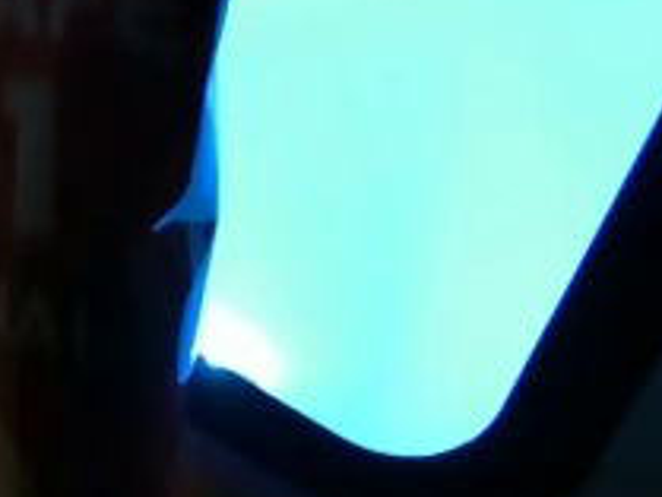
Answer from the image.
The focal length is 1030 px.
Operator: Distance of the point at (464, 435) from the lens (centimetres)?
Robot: Somewhere near 8.3cm.
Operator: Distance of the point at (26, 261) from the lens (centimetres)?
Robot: Somewhere near 6.6cm.
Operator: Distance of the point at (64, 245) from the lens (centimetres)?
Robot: Somewhere near 6.6cm.
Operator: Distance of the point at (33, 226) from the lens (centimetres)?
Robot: Somewhere near 6.5cm.
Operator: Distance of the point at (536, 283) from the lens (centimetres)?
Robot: Somewhere near 7.9cm.
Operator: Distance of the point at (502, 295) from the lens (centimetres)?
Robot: Somewhere near 8.1cm.
